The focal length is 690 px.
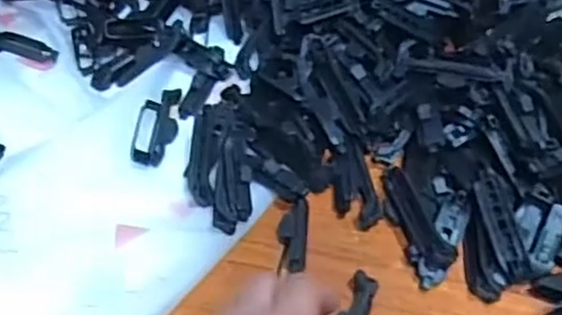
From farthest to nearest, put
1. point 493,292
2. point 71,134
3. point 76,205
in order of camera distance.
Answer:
point 71,134
point 76,205
point 493,292

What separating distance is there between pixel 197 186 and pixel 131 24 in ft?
0.65

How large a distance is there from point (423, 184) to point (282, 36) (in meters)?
0.17

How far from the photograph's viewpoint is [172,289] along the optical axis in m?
0.45

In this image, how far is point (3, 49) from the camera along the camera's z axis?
570 millimetres

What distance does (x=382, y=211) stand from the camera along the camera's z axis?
488mm

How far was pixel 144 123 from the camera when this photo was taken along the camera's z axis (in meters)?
0.53

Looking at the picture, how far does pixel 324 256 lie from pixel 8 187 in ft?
0.74

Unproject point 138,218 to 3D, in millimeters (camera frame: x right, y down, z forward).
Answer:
(-100, 43, 479)

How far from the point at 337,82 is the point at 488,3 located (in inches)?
5.86

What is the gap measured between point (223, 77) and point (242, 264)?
17.6cm

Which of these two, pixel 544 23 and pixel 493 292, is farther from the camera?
pixel 544 23

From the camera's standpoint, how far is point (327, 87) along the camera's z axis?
1.680 feet

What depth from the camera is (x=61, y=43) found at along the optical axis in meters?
0.59

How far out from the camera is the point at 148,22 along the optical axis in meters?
0.61

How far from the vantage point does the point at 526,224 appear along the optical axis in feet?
1.51

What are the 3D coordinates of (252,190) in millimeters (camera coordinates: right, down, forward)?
(-20, 23, 487)

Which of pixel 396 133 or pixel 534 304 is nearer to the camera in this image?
pixel 534 304

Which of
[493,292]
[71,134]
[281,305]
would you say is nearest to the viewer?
[281,305]

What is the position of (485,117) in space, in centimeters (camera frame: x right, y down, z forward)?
(14.3, -2.8, 48.8)

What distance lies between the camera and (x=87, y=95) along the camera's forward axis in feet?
1.83

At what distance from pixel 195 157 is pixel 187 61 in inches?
4.49
